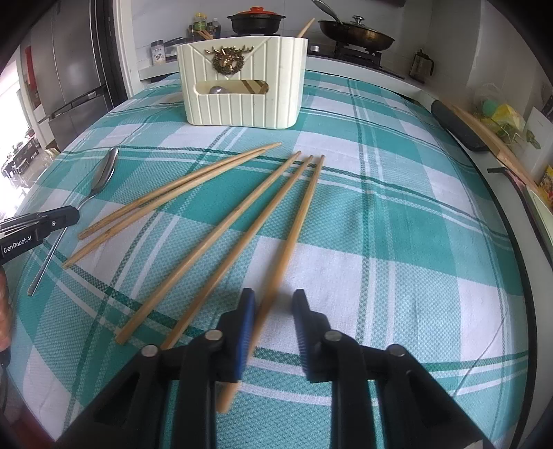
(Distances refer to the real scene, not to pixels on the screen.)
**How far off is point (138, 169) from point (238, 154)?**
123 mm

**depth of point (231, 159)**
200 mm

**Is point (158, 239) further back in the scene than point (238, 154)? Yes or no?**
No

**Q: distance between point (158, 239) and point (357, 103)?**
439 mm

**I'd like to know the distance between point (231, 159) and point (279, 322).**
159 mm

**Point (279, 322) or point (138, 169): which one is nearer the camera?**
Point (279, 322)

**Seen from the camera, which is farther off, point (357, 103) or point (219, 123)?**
Point (357, 103)

